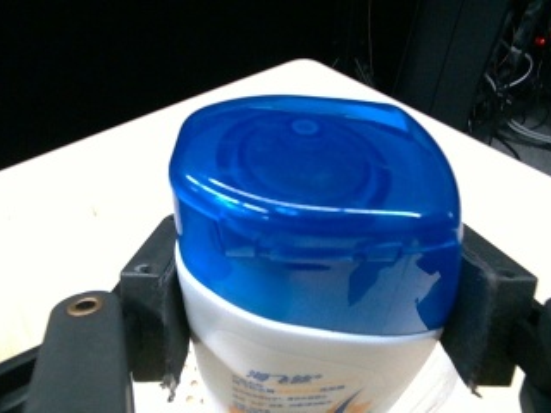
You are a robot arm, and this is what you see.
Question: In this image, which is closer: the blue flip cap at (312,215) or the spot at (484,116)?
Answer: the blue flip cap at (312,215)

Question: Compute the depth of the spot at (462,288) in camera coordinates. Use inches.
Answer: 3 in

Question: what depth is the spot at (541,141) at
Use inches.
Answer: 55 in

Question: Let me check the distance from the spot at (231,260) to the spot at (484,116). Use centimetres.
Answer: 152 cm

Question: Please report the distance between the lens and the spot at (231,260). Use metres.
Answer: 0.06 m

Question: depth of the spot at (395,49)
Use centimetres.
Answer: 124 cm

